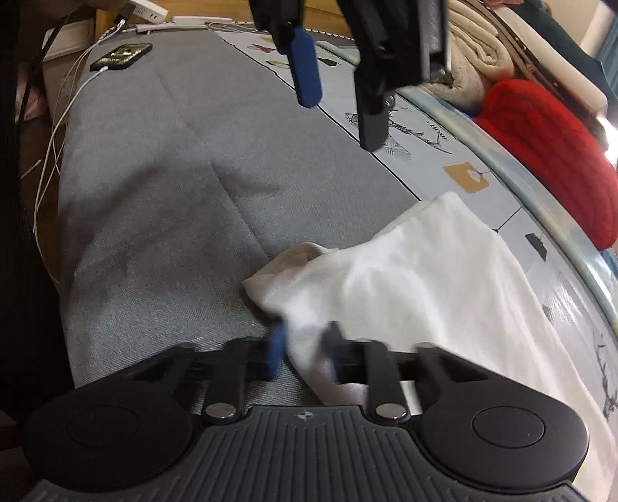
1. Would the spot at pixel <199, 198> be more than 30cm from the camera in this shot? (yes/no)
No.
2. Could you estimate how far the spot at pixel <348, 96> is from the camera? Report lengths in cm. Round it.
About 47cm.
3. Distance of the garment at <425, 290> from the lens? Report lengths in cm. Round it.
About 21cm.
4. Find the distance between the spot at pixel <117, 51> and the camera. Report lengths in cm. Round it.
About 37cm.
